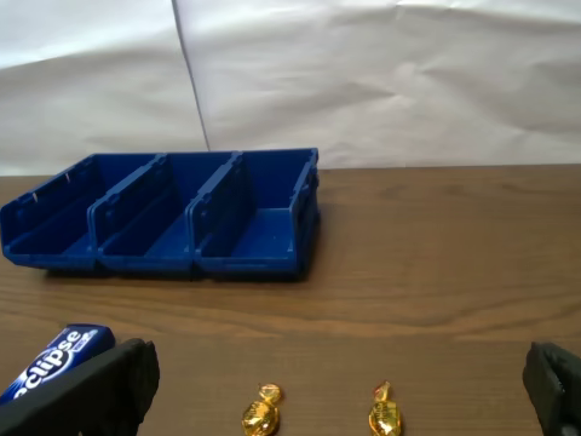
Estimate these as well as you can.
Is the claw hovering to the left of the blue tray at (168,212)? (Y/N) N
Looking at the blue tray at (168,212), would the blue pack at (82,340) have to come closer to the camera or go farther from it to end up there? Farther
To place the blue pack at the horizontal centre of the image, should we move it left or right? Right
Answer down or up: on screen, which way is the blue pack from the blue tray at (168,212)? Down
